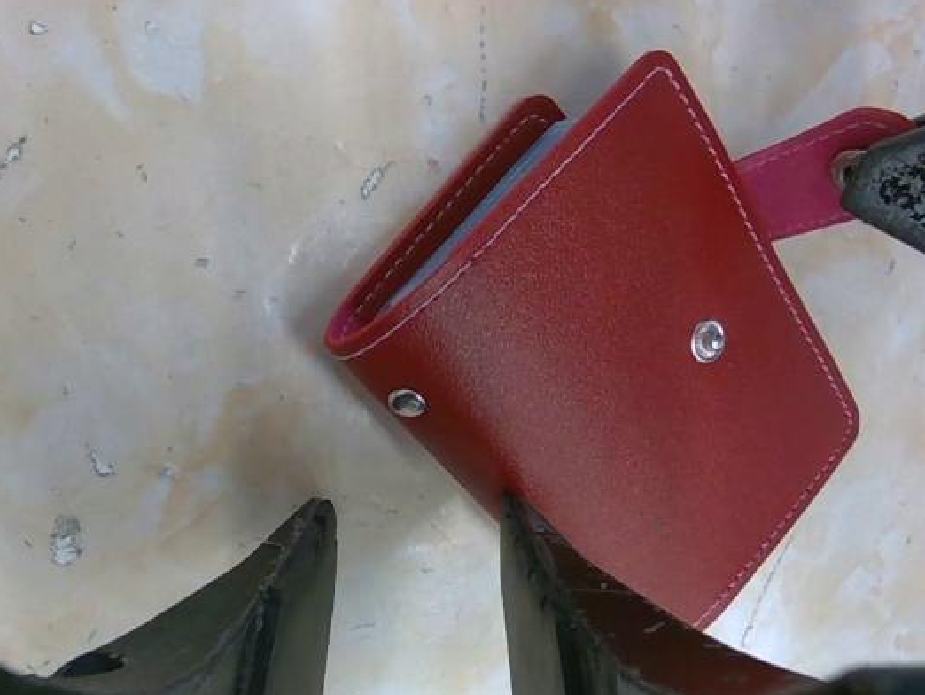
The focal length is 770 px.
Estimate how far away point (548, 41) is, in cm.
15.2
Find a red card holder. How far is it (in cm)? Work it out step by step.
Location: (598, 360)
Endpoints: (484, 506), (752, 211)
Apparent span = sqrt((752 - 484)^2 + (506 - 211)^2) = 399 px
Actual span: about 7.9 cm
Depth = focal length * actual span / apparent span = 770 * 7.9 / 399 = 15.2 cm
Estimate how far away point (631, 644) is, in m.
0.08
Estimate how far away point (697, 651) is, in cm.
7.8
